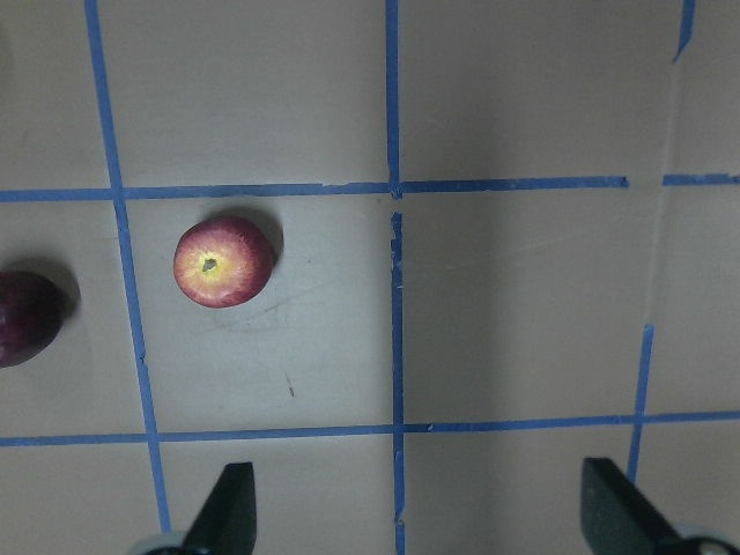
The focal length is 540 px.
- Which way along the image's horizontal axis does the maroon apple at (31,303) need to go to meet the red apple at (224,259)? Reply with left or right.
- right
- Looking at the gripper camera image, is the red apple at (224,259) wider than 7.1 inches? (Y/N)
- N
